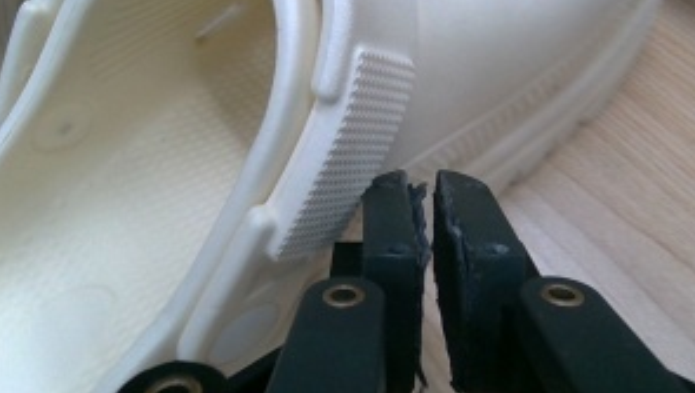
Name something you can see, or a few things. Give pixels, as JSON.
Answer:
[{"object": "heel strap", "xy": [347, 142]}]

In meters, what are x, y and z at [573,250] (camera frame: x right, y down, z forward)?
(0.066, 0.016, 0.146)

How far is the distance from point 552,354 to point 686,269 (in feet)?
0.352

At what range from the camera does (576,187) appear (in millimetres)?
153

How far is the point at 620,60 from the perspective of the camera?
0.162 meters

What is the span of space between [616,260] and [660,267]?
0.012 meters

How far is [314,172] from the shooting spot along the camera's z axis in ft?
0.285

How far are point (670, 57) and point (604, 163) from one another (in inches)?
1.88

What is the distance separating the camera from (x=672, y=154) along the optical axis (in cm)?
15.1

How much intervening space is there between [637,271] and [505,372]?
0.087m

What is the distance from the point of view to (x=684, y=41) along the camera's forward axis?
16.6 cm

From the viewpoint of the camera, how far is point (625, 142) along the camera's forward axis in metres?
0.155

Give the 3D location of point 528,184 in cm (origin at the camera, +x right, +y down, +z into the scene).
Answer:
(5.7, -0.4, 15.7)

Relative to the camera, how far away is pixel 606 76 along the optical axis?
160 millimetres

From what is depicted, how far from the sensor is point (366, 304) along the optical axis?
67 millimetres
